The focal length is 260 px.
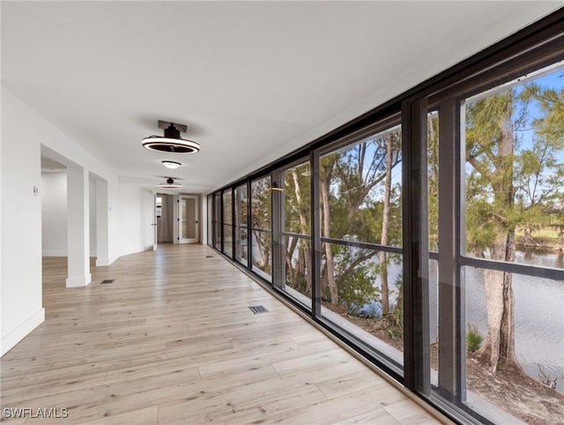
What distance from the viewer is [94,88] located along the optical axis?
2.11m

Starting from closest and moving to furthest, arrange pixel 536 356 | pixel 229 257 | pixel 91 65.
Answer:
1. pixel 536 356
2. pixel 91 65
3. pixel 229 257

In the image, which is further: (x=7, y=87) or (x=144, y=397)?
(x=7, y=87)

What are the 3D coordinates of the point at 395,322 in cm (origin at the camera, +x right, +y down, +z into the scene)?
(110, 106, 248)

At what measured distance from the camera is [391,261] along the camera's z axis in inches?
95.0

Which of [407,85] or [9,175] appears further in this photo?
[9,175]

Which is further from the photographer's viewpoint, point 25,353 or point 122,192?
point 122,192

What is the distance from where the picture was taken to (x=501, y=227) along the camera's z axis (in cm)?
142

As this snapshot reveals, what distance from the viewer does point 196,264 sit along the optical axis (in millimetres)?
6734

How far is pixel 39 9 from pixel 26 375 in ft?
8.22

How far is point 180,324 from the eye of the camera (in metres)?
2.98

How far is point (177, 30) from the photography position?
1.43 metres

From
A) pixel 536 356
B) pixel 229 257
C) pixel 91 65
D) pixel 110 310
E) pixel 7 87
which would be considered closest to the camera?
pixel 536 356

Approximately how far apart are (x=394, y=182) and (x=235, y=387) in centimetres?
223

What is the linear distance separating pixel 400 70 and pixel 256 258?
456cm

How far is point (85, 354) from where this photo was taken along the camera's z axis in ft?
7.54

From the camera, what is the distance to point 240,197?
6.63 meters

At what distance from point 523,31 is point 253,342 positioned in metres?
2.98

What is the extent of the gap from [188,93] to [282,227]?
267 centimetres

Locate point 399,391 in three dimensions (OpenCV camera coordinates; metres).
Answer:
(0.87, 1.32, 1.88)

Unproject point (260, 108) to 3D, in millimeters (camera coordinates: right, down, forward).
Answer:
(-214, -1035, 2531)

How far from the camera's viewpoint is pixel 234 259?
693cm

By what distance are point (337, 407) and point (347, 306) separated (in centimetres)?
149
